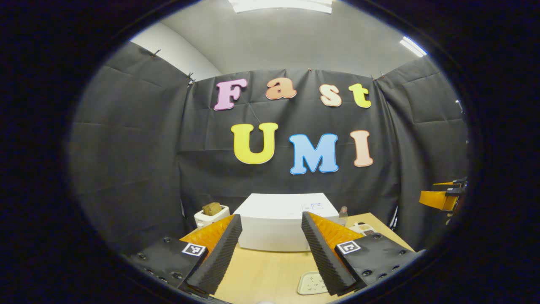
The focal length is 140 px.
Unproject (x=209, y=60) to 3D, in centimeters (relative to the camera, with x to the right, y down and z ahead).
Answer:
(-106.1, -190.2, 166.9)

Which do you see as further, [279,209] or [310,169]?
[310,169]

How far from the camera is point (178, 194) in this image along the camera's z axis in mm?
859

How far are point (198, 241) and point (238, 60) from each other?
2486 mm

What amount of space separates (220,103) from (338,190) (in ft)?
4.07

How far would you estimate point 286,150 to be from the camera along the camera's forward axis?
94.6cm

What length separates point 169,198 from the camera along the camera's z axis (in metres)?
0.78

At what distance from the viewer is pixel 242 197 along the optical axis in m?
0.91

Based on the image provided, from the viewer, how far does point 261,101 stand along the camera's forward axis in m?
1.03

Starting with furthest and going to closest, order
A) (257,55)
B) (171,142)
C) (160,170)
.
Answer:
(257,55)
(171,142)
(160,170)

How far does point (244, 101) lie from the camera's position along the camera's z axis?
3.417 feet

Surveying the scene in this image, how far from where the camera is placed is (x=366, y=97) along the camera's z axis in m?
0.94

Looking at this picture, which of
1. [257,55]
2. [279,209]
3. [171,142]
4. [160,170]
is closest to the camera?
[279,209]

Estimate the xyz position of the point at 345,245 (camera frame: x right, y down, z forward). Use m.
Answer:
(0.053, 0.072, 0.061)

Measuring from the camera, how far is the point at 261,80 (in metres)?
1.06

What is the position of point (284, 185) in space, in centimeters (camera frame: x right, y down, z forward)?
(10.3, 25.3, 91.1)

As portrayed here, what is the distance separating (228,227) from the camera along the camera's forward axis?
0.355ft

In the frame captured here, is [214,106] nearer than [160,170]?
No

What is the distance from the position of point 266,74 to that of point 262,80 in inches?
4.01

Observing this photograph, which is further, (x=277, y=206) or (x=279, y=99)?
(x=279, y=99)

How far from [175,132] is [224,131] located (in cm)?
43.3

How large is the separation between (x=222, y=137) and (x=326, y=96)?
941 millimetres

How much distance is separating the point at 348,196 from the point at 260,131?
0.87m
